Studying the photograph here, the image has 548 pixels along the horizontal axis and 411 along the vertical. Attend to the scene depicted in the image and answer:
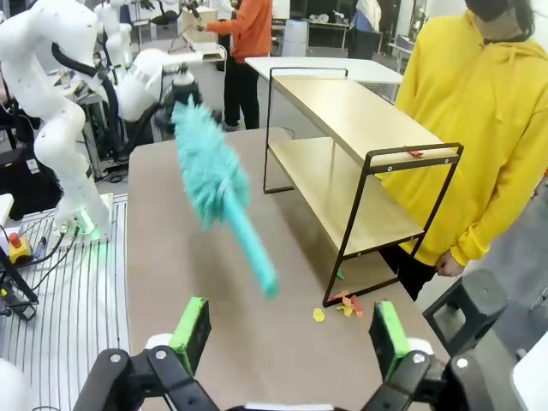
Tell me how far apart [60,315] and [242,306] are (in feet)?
1.842

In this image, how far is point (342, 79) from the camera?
573mm

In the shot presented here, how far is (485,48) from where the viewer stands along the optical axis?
39.6cm

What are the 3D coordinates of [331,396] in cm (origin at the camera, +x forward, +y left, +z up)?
(44.7, -10.9, -30.2)

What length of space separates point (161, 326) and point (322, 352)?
31.9cm

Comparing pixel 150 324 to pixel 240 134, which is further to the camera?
pixel 240 134

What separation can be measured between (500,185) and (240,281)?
57.1 centimetres

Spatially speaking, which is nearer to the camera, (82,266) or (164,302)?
(164,302)

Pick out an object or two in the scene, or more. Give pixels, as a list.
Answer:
- duster (209,175)

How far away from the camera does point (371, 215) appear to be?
0.532m

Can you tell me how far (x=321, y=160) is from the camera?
0.680 meters

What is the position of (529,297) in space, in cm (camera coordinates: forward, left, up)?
(127.3, -150.1, -47.9)

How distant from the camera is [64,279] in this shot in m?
0.826

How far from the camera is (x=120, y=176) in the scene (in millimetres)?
2281

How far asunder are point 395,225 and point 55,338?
876 mm

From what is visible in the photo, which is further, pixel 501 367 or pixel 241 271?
pixel 501 367

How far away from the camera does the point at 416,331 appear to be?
1.687 feet

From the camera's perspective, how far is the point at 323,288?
61.7 centimetres
